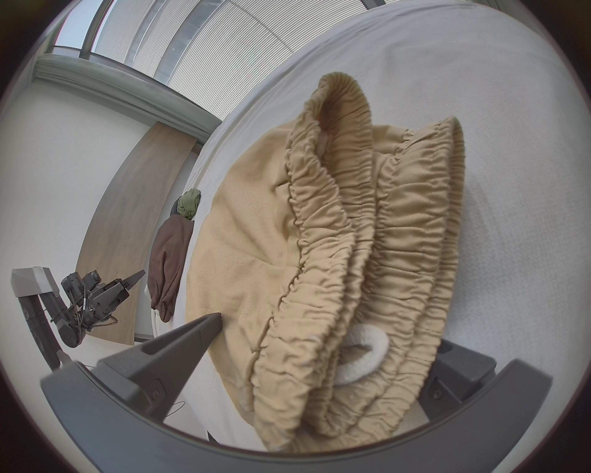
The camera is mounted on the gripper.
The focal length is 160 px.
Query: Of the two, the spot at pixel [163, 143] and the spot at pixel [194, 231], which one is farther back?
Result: the spot at pixel [163, 143]
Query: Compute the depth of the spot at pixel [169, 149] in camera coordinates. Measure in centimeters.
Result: 90.5 cm
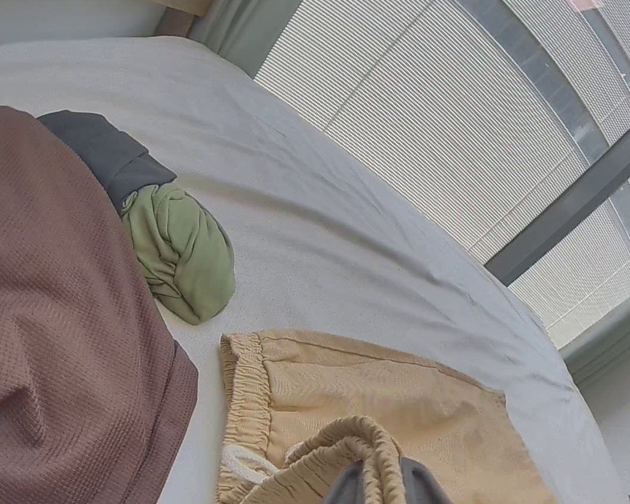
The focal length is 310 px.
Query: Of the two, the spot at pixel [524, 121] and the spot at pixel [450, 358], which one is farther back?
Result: the spot at pixel [524, 121]
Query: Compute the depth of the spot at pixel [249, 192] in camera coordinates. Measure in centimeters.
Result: 43.1 cm
